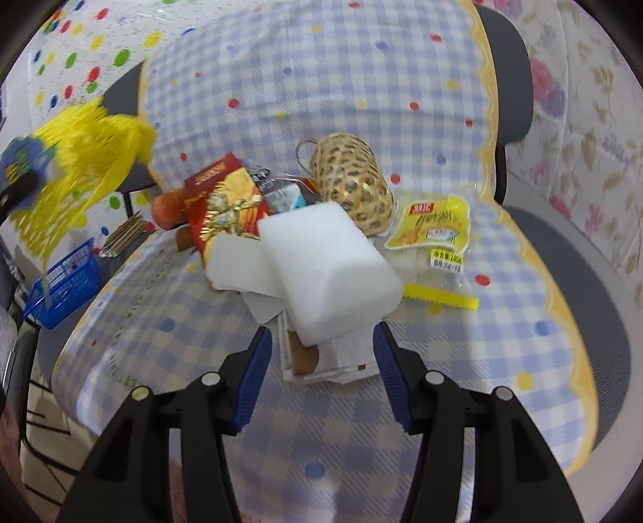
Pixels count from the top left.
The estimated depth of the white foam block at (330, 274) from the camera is 128mm.
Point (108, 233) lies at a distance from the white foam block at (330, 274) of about 813mm.
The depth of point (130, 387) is 137mm.
